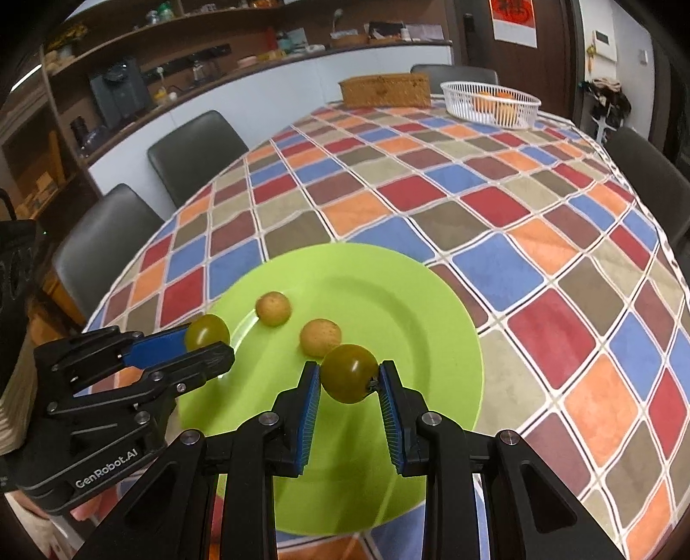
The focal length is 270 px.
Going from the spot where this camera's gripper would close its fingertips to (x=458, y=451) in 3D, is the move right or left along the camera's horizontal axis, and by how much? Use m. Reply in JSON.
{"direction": "right", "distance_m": 0.028}

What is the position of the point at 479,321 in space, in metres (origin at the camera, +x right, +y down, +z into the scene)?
(0.098, 0.018, 0.183)

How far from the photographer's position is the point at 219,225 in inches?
13.66

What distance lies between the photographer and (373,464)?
130mm

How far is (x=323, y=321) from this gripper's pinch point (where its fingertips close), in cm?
5.6

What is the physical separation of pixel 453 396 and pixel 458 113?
2.058ft

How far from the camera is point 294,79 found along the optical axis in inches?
45.84

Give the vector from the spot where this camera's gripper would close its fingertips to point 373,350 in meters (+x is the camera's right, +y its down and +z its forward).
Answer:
(0.015, 0.001, 0.052)

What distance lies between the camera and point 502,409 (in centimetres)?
14.1

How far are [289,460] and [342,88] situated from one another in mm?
842

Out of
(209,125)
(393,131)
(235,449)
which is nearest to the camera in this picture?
(235,449)

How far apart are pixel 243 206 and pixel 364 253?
0.245 m

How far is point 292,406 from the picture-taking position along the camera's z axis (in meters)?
0.085

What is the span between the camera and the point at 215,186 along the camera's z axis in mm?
460

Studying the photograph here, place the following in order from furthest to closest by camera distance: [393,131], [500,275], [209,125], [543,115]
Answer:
1. [209,125]
2. [543,115]
3. [393,131]
4. [500,275]

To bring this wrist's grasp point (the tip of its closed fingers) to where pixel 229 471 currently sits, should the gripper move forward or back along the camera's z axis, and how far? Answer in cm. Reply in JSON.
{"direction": "back", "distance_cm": 7.7}

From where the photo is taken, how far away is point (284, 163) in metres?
0.445

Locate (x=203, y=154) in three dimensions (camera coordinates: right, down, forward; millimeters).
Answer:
(-550, -540, 786)

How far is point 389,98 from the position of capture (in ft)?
1.910

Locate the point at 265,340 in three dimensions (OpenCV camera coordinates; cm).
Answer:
(-6.7, 3.5, 20.2)

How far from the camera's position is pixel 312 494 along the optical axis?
0.121m

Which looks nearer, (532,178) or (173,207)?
(532,178)

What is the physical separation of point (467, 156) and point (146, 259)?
55.2cm

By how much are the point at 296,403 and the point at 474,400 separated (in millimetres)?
103

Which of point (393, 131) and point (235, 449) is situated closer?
point (235, 449)

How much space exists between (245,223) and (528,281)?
13.28 inches

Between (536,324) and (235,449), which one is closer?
(235,449)
